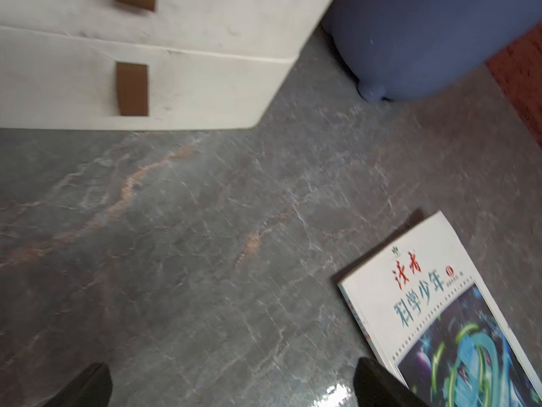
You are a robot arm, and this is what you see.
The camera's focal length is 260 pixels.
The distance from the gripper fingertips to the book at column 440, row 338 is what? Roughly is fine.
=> Approximately 285 millimetres
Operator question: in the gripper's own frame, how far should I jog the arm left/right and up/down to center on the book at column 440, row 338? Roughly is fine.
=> Right by 218 millimetres; down by 131 millimetres
